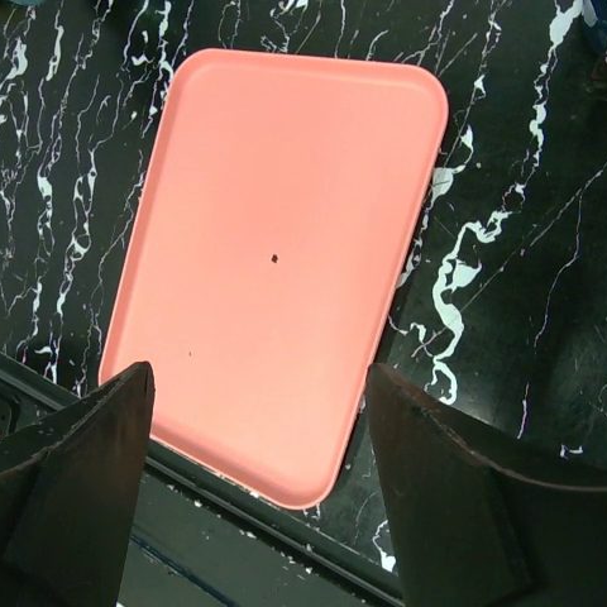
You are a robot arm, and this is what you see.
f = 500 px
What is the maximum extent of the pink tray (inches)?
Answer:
About 12.2 in.
